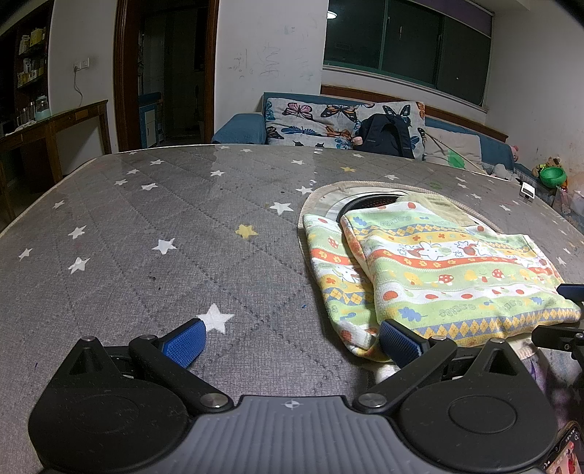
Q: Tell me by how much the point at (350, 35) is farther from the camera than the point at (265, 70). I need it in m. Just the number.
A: 0.32
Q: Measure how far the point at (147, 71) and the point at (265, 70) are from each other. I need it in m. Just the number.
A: 2.48
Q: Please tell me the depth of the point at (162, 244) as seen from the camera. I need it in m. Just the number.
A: 0.22
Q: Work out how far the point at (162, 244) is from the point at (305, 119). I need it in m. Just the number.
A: 1.64
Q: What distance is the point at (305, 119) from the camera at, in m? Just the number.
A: 1.60
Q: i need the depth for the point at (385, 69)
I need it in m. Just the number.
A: 2.13
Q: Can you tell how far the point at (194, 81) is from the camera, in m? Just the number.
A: 3.01
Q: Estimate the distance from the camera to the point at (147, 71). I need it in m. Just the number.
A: 2.69
